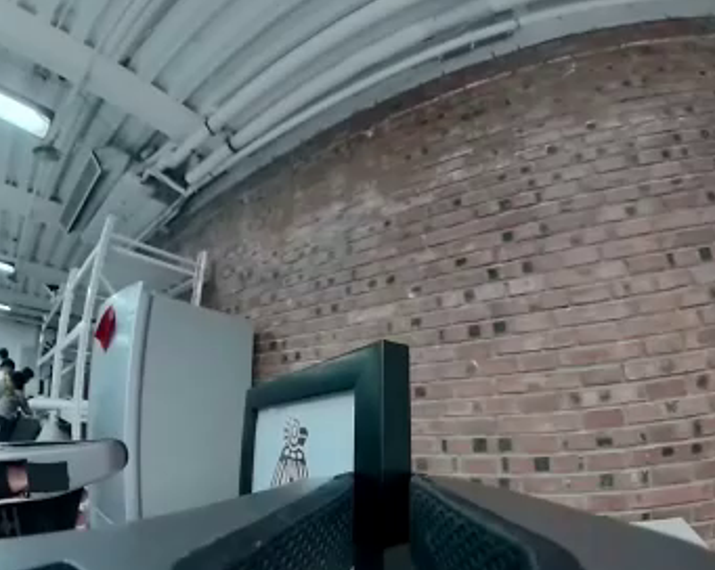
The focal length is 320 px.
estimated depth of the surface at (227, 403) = 118.9 cm
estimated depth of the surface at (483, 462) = 78.9 cm
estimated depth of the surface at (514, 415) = 78.4 cm
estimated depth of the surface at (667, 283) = 64.4 cm
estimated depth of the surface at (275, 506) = 7.8 cm
